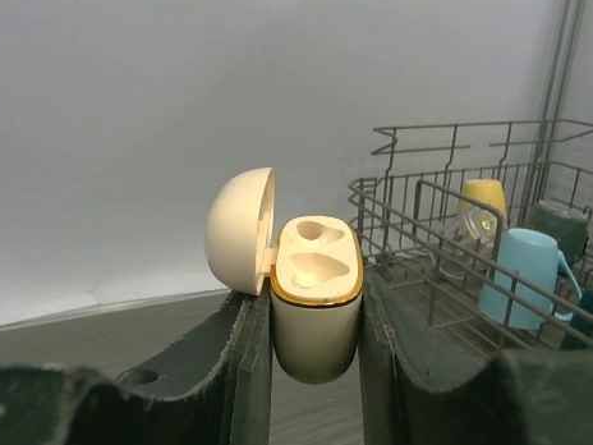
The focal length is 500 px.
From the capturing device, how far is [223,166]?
710mm

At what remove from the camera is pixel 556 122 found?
892 millimetres

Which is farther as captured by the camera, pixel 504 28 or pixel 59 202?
pixel 504 28

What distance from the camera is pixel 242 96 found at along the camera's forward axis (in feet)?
2.251

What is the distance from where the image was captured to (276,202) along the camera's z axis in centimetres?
76.4

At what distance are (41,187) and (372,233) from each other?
0.467 m

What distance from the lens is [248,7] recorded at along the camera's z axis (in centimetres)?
64.9

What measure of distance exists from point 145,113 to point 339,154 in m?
0.292

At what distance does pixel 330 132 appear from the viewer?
0.759m

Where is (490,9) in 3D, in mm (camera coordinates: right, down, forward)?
(318, -350, 801)

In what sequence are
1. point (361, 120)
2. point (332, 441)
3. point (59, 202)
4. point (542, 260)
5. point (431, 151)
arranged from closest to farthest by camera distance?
point (332, 441) → point (542, 260) → point (59, 202) → point (361, 120) → point (431, 151)

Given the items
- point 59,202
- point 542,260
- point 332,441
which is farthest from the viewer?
point 59,202

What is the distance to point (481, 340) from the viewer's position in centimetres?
62.0

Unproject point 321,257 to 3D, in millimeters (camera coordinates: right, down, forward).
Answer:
(6, 9, 124)

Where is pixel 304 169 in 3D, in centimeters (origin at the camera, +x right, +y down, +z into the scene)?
(1.3, -8.0, 76.3)

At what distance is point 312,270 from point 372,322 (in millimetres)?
27

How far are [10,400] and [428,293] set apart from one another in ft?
2.423

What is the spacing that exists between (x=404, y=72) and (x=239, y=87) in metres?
0.269

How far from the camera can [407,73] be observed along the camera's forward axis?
0.778 m

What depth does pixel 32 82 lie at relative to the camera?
584 mm

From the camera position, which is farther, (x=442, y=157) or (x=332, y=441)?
(x=442, y=157)

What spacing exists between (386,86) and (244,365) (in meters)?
0.741
